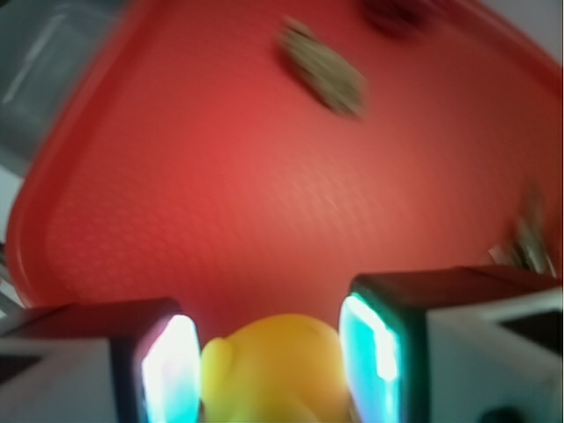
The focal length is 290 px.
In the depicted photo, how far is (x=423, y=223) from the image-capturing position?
164 millimetres

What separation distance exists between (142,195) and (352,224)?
0.12m

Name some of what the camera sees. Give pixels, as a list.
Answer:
- yellow duck (274, 368)

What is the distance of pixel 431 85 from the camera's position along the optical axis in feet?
0.56

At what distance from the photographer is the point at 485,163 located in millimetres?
167

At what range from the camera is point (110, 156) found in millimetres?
169

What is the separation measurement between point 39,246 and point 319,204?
167 mm

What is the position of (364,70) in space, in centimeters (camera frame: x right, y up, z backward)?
(5.8, 8.7, -17.1)

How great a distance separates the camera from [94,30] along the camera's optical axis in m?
0.18

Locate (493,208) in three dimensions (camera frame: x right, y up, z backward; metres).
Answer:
(0.134, 0.004, -0.164)

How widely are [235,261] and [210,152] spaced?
0.06 m

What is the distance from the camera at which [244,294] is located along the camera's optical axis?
6.37 inches

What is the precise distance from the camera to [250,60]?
173 millimetres

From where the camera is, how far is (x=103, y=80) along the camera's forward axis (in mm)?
162

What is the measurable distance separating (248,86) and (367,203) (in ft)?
0.32
